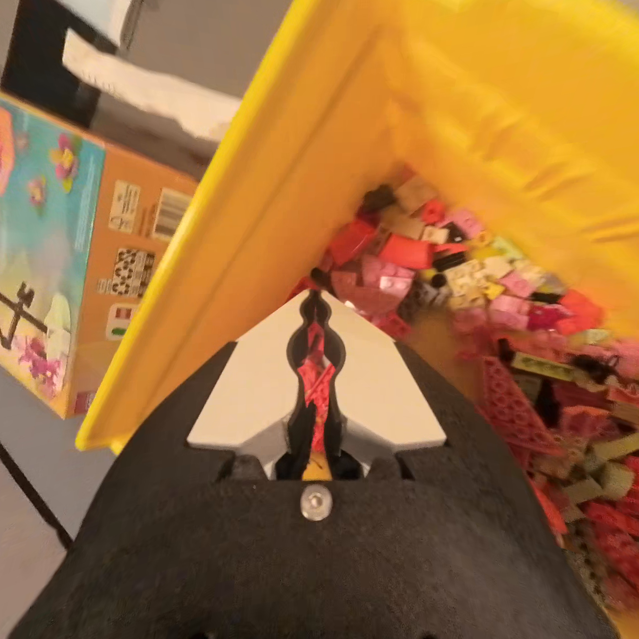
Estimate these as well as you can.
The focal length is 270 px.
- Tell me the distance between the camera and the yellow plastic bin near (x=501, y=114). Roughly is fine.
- ~8 centimeters
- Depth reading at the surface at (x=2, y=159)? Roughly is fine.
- ~17 centimeters
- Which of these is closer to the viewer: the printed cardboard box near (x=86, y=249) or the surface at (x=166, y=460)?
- the surface at (x=166, y=460)
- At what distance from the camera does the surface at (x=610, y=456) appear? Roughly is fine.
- ~13 centimeters
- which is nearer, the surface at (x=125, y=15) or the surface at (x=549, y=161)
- the surface at (x=549, y=161)
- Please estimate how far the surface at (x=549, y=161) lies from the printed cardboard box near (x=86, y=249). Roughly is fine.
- ~22 centimeters
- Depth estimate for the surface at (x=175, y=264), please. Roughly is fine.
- ~10 centimeters
